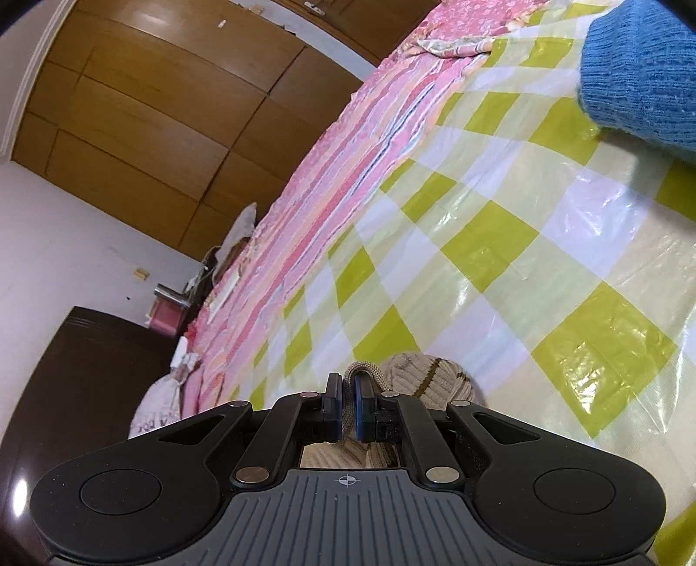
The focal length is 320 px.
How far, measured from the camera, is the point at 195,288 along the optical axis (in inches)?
59.26

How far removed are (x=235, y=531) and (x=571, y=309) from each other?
0.549 ft

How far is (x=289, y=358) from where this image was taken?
1.260ft

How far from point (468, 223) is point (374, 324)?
4.33 inches

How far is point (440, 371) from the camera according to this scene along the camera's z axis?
0.182 meters

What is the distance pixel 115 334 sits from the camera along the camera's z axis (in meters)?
1.211

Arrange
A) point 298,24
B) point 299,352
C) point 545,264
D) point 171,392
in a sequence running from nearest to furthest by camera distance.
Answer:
point 545,264, point 299,352, point 171,392, point 298,24

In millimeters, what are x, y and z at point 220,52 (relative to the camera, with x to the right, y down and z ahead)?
(-789, -1533, 1461)

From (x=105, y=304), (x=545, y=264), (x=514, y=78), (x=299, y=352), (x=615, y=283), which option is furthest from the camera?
(x=105, y=304)

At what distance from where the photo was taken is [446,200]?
267 mm

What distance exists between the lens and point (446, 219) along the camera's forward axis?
10.02 inches

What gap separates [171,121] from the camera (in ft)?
5.375

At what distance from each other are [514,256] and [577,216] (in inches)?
1.92

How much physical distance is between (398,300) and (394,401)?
6.48 inches

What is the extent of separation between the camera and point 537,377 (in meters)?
0.139

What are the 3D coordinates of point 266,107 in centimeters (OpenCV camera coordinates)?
(-51.1, -121.4, 173.7)

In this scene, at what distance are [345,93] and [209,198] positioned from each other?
3.760 feet

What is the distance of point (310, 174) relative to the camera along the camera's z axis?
787 millimetres

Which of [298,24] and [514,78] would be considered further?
[298,24]

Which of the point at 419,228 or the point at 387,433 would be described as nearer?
the point at 387,433

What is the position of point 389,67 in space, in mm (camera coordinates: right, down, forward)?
(114, -641, 721)

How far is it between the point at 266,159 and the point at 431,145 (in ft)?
6.107

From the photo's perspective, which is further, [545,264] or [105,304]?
[105,304]
